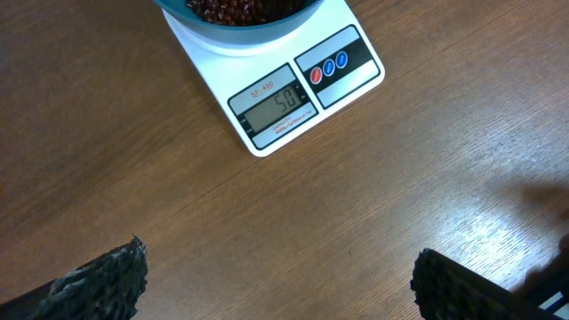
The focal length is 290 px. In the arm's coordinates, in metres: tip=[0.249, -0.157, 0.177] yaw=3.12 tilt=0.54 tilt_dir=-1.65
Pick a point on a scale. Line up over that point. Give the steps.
Scale: pixel (283, 83)
Where the gripper would land: (277, 211)
Error right in the image ≈ 0.004 m
Error up in the image ≈ 0.120 m
Image right, in the arm's axes = (cos(yaw), sin(yaw)) = (cos(3.12), sin(3.12)) = (-1.000, 0.022)
Image up, in the arm's axes = (-sin(yaw), cos(yaw)) = (-0.022, -1.000)
Move = error right × image right + error up × image up = 0.004 × (-1.000, 0.022) + 0.120 × (-0.022, -1.000) = (-0.007, -0.120) m
Goal = tip + move = (0.249, -0.157) + (-0.007, -0.120) = (0.242, -0.277) m
Distance to move = √((-0.007)² + (-0.120)²) = 0.120 m
Lined up already (within 0.02 m)? 0.120 ≥ 0.02, so no
